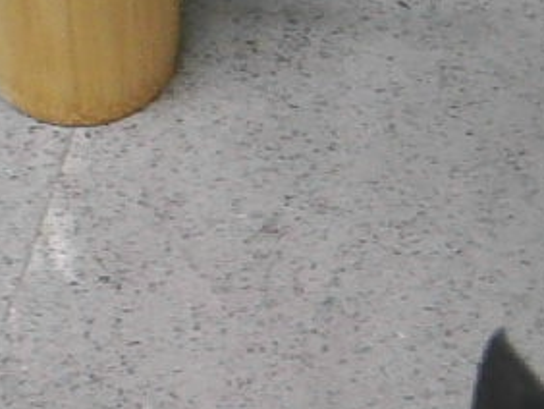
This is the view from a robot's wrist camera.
Prompt: depth from camera for the point at (494, 253)
Answer in a sentence.
Response: The z-distance from the camera to the point at (494, 253) is 13.9 inches.

Prompt: Find out if the point at (261, 201) is farther than 10 inches from the camera
(Y/N)
Response: Y.

Prompt: Estimate the camera's range to the point at (396, 191). Answer in a sentence.
Response: The distance between the camera and the point at (396, 191) comes out to 14.4 inches.

Prompt: how far away is the point at (477, 253) from the camera in this shot
Answer in a sentence.
Response: Measured from the camera, the point at (477, 253) is 13.9 inches away.

Prompt: I want to know how far the point at (91, 132) is from the camera. Answer in a sentence.
Response: Along the camera's viewing axis, the point at (91, 132) is 14.6 inches out.

Prompt: Depth estimate for the point at (371, 174), please. Answer in a sentence.
Response: The distance between the camera and the point at (371, 174) comes out to 14.6 inches.

Prompt: Give an estimate of the distance between the point at (494, 253) and the point at (396, 191). Answer in a sentence.
Response: The segment joining the point at (494, 253) and the point at (396, 191) has a length of 1.6 inches.

Prompt: Work out how far the point at (136, 124) is from the camera's viewpoint. Answer in a sentence.
Response: The camera is separated from the point at (136, 124) by 14.8 inches.

